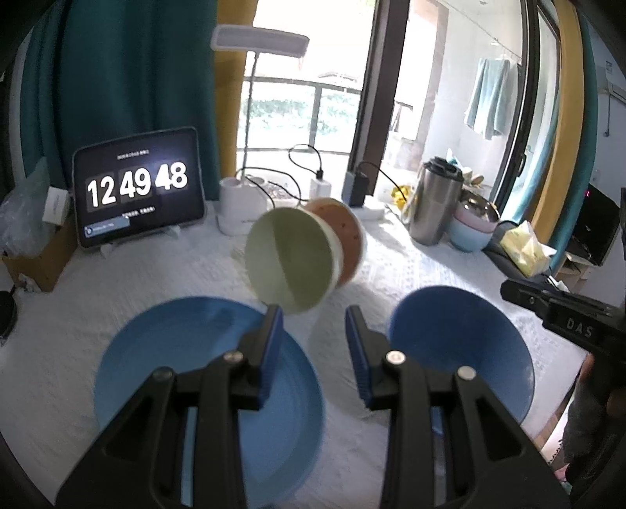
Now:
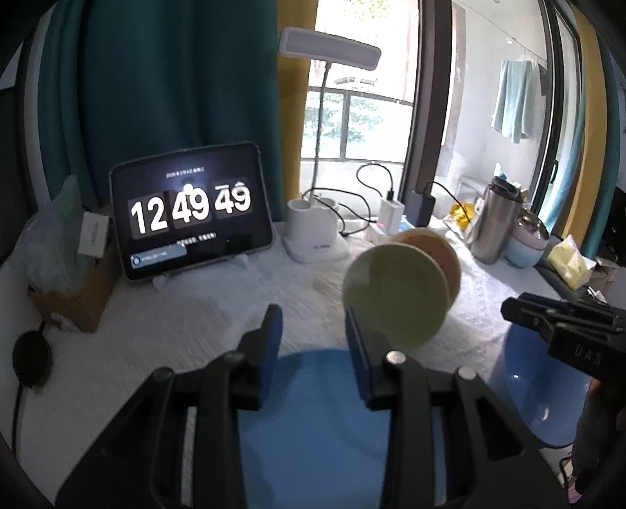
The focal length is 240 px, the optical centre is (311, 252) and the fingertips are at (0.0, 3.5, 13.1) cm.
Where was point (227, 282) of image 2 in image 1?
[159, 249]
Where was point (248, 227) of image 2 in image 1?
[183, 203]
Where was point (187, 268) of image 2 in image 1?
[130, 237]
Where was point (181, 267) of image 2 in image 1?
[125, 236]
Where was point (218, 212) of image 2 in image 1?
[158, 189]
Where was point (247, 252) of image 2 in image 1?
[180, 225]
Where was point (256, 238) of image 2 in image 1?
[190, 212]
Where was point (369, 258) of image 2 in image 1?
[267, 224]
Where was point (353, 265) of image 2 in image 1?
[253, 231]
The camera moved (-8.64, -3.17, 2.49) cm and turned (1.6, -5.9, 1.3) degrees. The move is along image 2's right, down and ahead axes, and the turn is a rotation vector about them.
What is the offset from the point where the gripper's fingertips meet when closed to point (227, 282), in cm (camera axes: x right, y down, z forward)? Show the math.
Match in image 1: (159, 249)
Lens distortion: too large to triangulate
Depth ≈ 32.3 cm
Right of the camera ≈ -11.8 cm
Down from the camera ≈ 4.2 cm
From the fingertips = (right, down, depth) - fingertips = (-11.8, 4.2, 32.3) - (0.0, 3.5, 13.1) = (-11.8, 0.7, 19.2) cm
Between the fingers? no
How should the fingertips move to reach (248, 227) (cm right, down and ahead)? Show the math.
Match in image 1: (183, 203)
Lens distortion: too large to triangulate
Depth ≈ 36.5 cm
Right of the camera ≈ -9.8 cm
Down from the camera ≈ -3.9 cm
From the fingertips = (right, down, depth) - fingertips = (-9.8, -3.9, 36.5) - (0.0, 3.5, 13.1) = (-9.8, -7.4, 23.4) cm
Between the fingers? no
